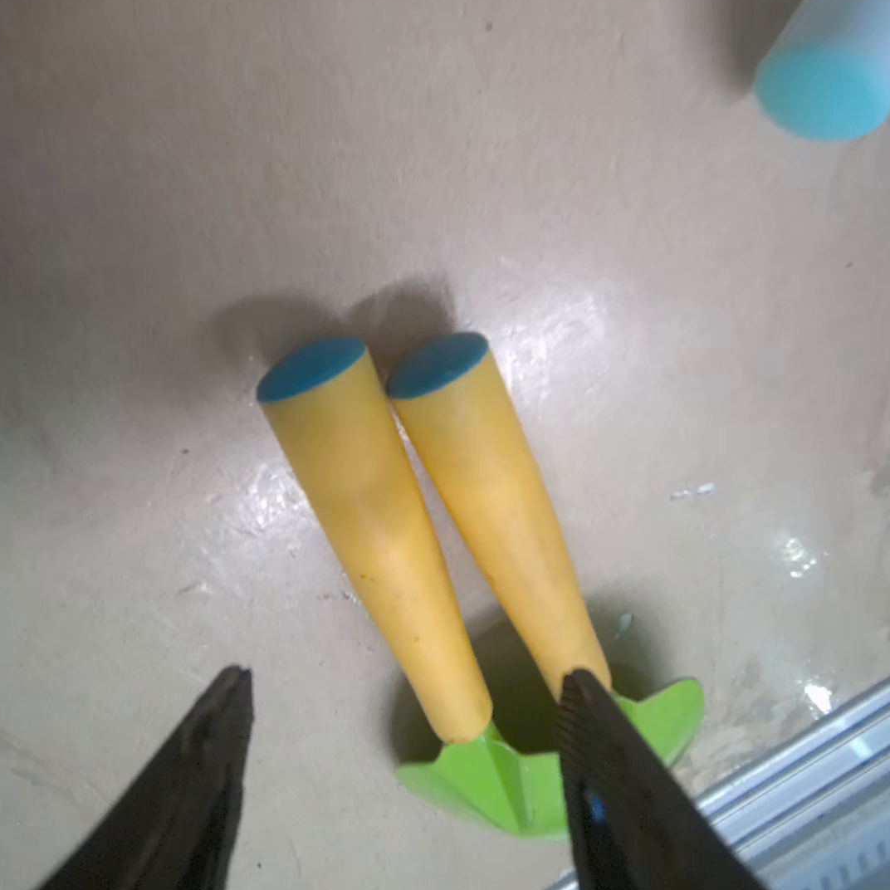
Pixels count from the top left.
Is the handle near (319, 396) less than 11 cm from where the fingers end? Answer yes or no.
Yes.

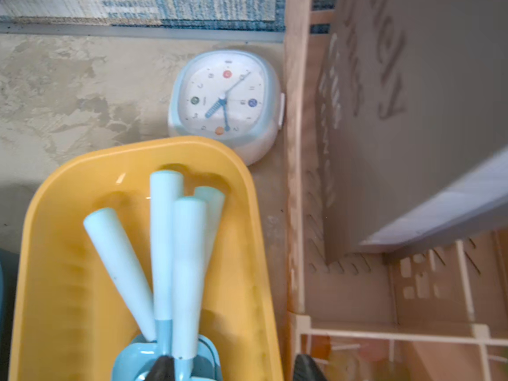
Is the small white clock less than 10 cm from where the fingers end? Answer yes or no.
No.

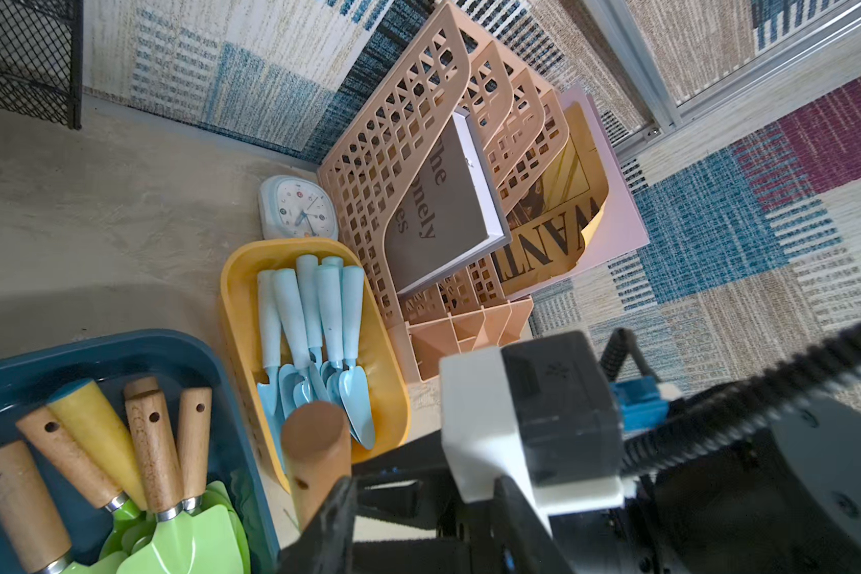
Is the pale blue plastic toy shovel near (354, 388) less than 20 cm from where the fingers end? Answer yes or no.
No.

